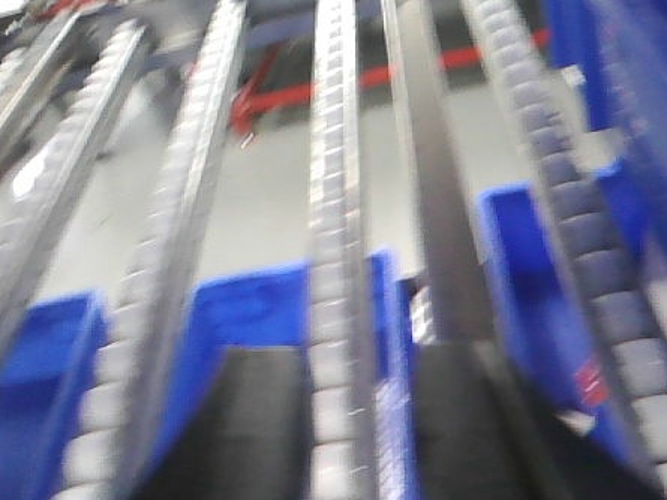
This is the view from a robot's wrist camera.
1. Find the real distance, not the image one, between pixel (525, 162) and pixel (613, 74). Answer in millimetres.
111 mm
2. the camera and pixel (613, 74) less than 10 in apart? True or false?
False
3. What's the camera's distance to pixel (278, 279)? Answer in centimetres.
107 cm
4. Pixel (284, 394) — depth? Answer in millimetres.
100 mm
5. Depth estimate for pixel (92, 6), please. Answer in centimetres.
101 cm
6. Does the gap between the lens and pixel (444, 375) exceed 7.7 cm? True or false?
True
